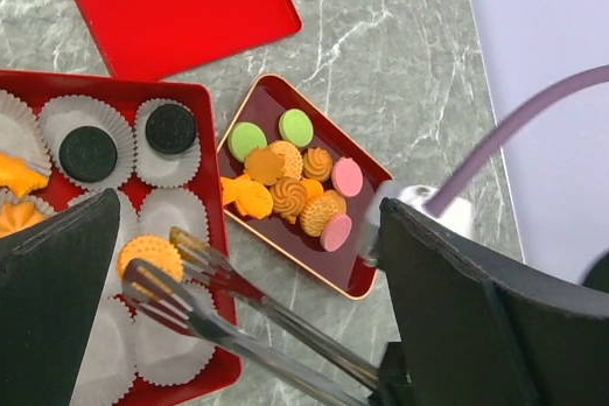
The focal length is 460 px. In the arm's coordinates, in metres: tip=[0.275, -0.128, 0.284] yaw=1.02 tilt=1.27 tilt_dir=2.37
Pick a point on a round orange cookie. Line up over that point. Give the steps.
Round orange cookie: at (141, 254)
Spot straight below the gripper: (63, 257)
Error right in the image ≈ 0.028 m
Error up in the image ≈ -0.002 m
Image right, in the arm's axes = (cos(yaw), sin(yaw)) = (cos(1.02), sin(1.02)) = (0.523, 0.852)
Image up, in the arm's axes = (-sin(yaw), cos(yaw)) = (-0.852, 0.523)
Move = error right × image right + error up × image up = 0.028 × (0.523, 0.852) + (-0.002) × (-0.852, 0.523) = (0.016, 0.023) m
Target = tip + move = (0.275, -0.128) + (0.016, 0.023) = (0.291, -0.105) m
Length of the move = √(0.016² + 0.023²) = 0.028 m
Already lined up (within 0.02 m)? 0.028 ≥ 0.02, so no
